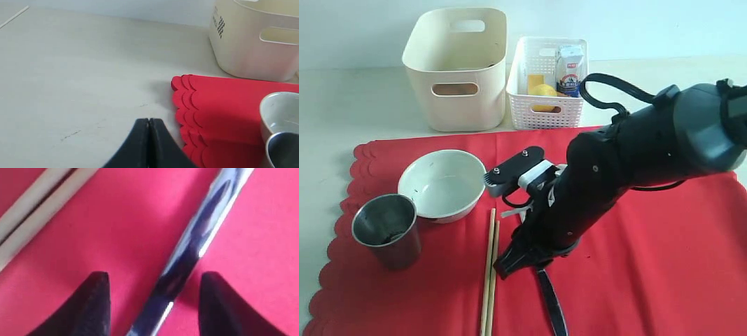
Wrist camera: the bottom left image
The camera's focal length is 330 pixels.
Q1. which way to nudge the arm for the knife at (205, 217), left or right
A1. right

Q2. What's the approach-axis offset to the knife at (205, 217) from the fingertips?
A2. roughly 0.02 meters

